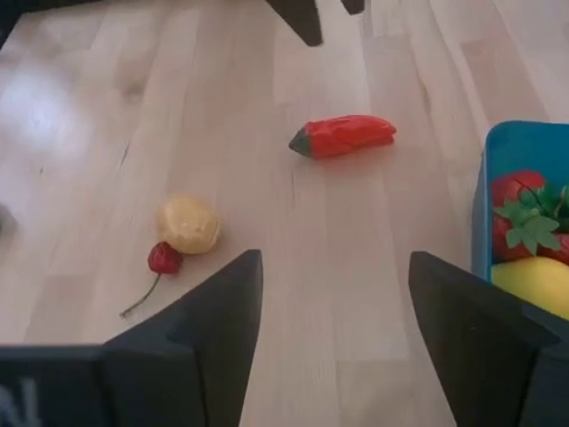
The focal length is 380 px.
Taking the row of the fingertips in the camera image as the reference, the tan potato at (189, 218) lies above it.
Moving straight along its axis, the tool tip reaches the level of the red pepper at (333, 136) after 218 mm.
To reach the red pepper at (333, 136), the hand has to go right.
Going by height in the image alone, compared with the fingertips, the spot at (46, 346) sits lower.
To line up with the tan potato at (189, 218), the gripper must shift left.
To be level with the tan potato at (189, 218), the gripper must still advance 165 mm.
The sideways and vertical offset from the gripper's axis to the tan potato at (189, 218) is 88 mm left and 48 mm down.
